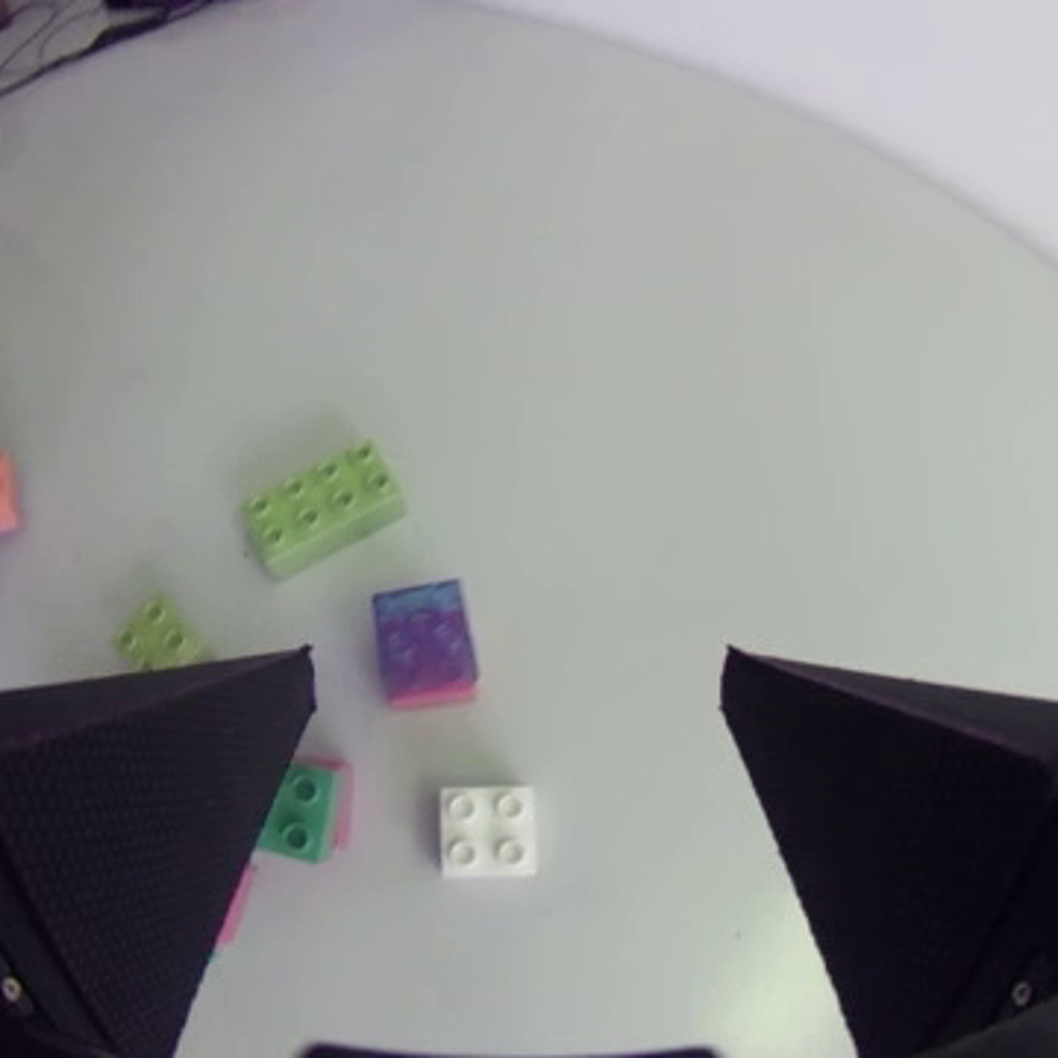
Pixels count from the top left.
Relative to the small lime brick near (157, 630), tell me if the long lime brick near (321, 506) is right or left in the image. Right.
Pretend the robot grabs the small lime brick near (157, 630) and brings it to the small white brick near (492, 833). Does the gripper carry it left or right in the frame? Right.
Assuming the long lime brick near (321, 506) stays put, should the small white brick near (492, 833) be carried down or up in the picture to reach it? Up.
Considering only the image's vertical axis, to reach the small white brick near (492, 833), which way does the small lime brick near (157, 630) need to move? Down.
